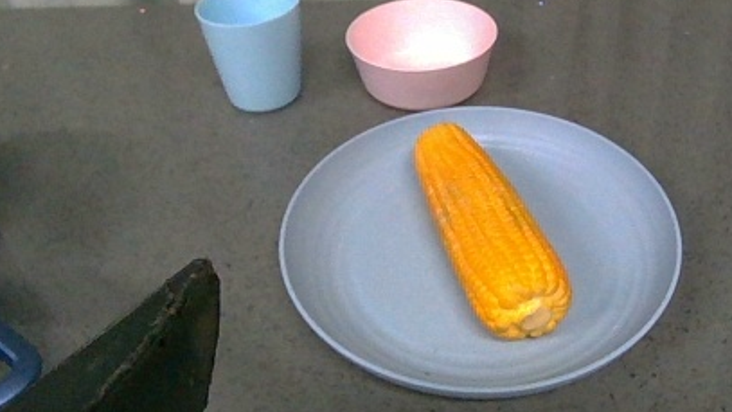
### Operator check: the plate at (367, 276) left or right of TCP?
left

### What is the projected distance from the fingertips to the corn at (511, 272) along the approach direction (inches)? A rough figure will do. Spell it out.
seven inches

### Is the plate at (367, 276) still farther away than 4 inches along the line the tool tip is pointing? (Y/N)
Y

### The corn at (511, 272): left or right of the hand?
right

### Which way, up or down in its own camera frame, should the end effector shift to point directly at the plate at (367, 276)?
down

